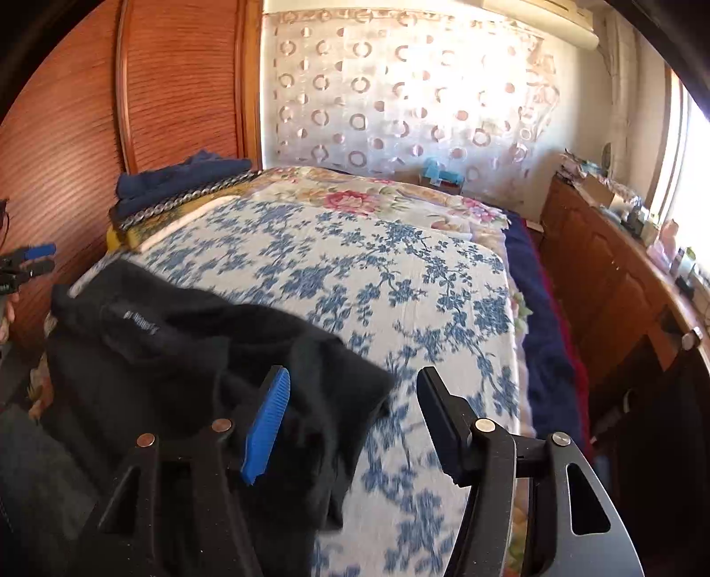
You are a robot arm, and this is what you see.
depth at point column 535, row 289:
0.769 m
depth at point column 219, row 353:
0.195 m
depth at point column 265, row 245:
0.377 m
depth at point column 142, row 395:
0.156 m
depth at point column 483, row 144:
1.565 m
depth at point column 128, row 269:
0.283 m
